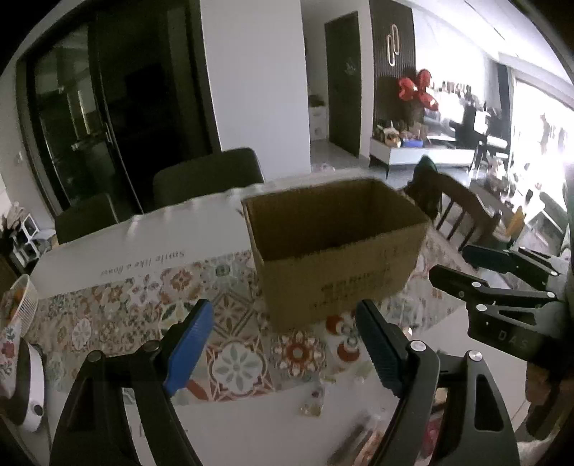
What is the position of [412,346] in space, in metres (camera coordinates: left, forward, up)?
(-0.051, 0.071, -0.041)

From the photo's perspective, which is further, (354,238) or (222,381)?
(354,238)

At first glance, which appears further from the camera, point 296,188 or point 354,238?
point 354,238

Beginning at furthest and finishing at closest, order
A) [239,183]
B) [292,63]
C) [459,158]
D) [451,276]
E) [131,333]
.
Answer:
[459,158], [292,63], [239,183], [131,333], [451,276]

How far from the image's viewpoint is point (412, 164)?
215.6cm

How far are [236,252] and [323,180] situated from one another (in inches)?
15.03

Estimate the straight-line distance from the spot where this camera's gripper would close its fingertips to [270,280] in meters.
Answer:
0.096

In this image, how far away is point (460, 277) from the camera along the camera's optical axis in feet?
0.379

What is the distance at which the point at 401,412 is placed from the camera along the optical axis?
0.143ft

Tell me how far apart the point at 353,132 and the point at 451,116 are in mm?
1607

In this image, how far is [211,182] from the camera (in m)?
0.669

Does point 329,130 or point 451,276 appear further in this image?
point 329,130

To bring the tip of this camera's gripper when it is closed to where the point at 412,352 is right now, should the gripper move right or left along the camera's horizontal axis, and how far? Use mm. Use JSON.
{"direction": "right", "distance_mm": 50}

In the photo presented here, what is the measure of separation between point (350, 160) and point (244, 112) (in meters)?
1.938

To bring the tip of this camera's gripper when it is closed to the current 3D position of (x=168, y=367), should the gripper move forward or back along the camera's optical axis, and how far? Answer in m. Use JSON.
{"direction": "back", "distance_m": 0.066}

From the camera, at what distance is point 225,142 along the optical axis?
4.072 ft

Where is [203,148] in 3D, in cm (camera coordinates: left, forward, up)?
(53.9, 131.4, 63.9)

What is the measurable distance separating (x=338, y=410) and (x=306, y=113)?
1494 mm

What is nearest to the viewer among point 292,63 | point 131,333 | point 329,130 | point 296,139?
point 131,333

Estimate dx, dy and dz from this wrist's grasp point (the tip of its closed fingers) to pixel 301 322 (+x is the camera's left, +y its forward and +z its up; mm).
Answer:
(-25, 174, -79)

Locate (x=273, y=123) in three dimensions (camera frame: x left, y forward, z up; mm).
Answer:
(68, 1251, 763)

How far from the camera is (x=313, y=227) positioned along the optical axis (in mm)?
379

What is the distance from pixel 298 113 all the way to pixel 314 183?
88.1 cm

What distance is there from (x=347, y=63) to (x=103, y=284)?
3.297 meters

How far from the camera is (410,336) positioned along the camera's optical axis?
280 millimetres

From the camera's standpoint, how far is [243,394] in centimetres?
24.4

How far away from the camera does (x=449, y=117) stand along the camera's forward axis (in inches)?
83.73
